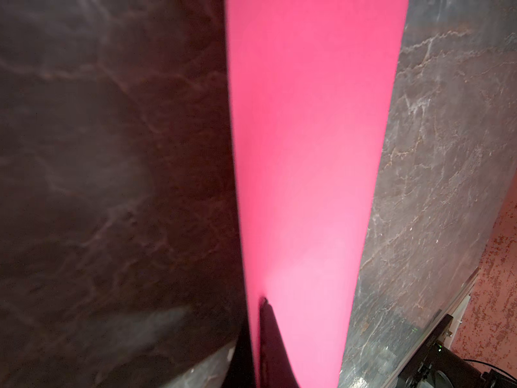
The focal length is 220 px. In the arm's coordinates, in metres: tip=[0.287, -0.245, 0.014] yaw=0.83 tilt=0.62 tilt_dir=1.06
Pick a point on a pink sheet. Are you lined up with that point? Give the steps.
Pink sheet: pixel (312, 53)
Going straight down, the gripper lands at: (256, 310)
Error right in the image ≈ 0.021 m
Error up in the image ≈ 0.097 m
Image right, in the arm's axes = (cos(yaw), sin(yaw)) = (cos(0.83), sin(0.83)) = (0.675, 0.738)
Image up, in the arm's axes = (-sin(yaw), cos(yaw)) = (-0.738, 0.675)
Move = error right × image right + error up × image up = 0.021 × (0.675, 0.738) + 0.097 × (-0.738, 0.675) = (-0.057, 0.081) m
Target = tip + move = (0.287, -0.245) + (-0.057, 0.081) = (0.230, -0.164) m
Distance to move = √((-0.057)² + 0.081²) = 0.099 m
Lined up (within 0.02 m)? 0.099 ≥ 0.02, so no
